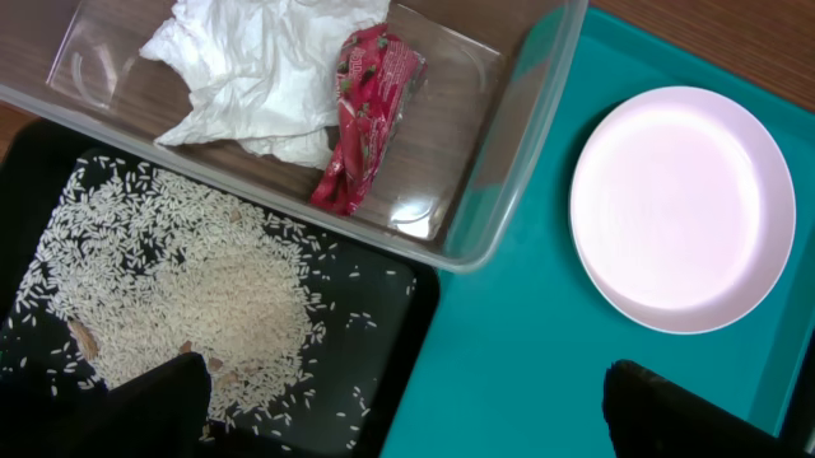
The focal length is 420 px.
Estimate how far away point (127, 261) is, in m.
0.280
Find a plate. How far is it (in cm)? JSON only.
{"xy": [683, 209], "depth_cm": 32.7}
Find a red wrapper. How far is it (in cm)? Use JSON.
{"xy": [380, 69], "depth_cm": 26.1}
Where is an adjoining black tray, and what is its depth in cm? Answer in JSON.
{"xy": [366, 355], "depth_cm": 29.9}
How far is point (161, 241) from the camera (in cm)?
28.2
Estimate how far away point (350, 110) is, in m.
0.248
